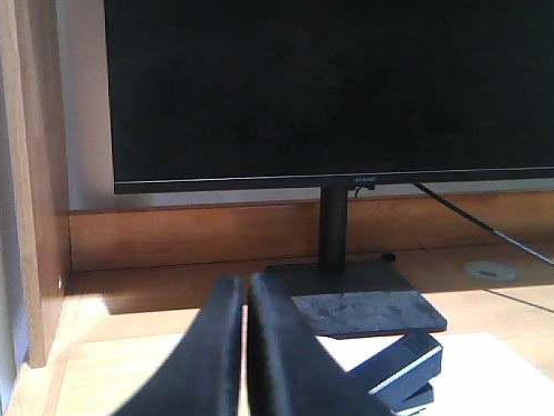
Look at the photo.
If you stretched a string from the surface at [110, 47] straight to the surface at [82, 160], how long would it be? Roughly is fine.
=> 0.23 meters
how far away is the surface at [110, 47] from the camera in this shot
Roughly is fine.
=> 0.52 meters
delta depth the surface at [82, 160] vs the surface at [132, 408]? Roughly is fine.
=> 0.63 meters
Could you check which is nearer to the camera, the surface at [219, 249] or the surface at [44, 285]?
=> the surface at [44, 285]
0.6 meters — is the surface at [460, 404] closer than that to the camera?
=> yes
